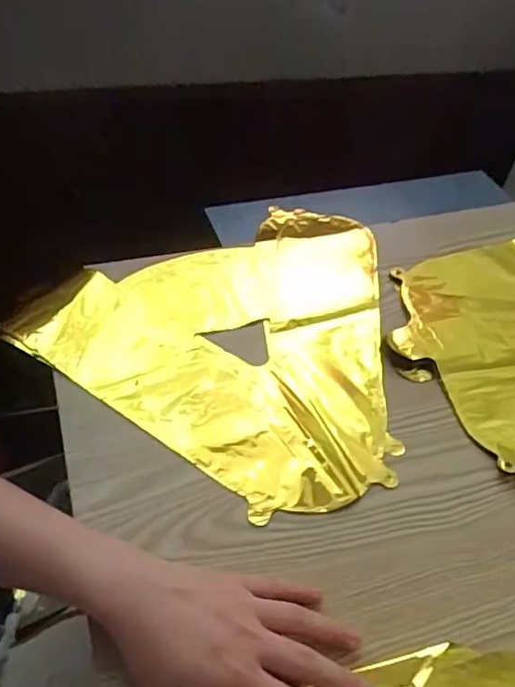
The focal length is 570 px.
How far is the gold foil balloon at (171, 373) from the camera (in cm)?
53.8
